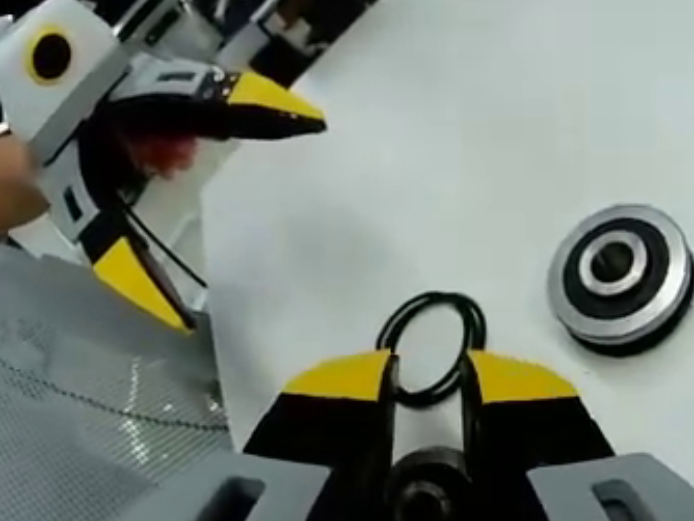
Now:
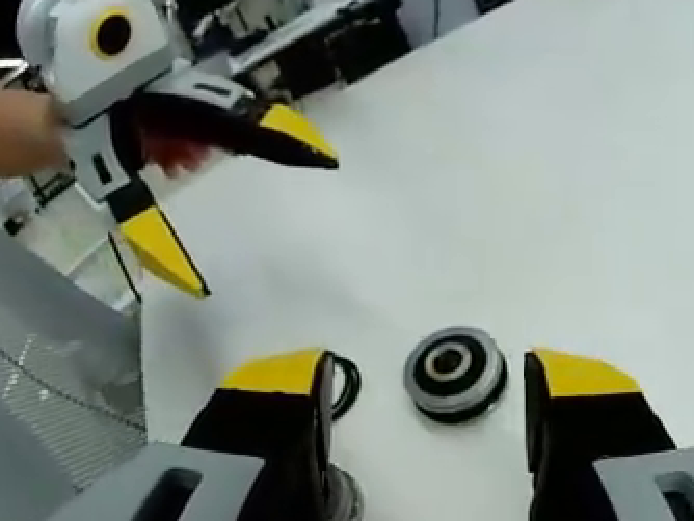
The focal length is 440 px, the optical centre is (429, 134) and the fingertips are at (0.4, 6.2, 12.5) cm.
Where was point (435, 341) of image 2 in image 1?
[587, 233]
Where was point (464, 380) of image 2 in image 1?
[642, 288]
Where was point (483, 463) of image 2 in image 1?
[680, 404]
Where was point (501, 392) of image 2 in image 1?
[692, 297]
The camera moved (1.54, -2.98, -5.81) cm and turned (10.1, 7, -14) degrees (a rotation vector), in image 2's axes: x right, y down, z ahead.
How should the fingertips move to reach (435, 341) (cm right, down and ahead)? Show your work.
Same point in image 1: (587, 233)
Lens distortion: too large to triangulate
Depth by eye ≈ 17.6 cm
Right of the camera ≈ 0.3 cm
Down from the camera ≈ 9.0 cm
Offset = (right, down, depth) - fingertips = (0.3, 9.0, 17.6) - (0.4, 6.2, 12.5) = (-0.1, 2.8, 5.1) cm
Between the fingers? no
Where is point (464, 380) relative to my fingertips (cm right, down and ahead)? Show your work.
Same point in image 1: (642, 288)
Lens distortion: too large to triangulate
Depth by eye ≈ 15.5 cm
Right of the camera ≈ 1.4 cm
Down from the camera ≈ 9.8 cm
Offset = (right, down, depth) - fingertips = (1.4, 9.8, 15.5) - (0.4, 6.2, 12.5) = (1.0, 3.6, 3.0) cm
Between the fingers? no
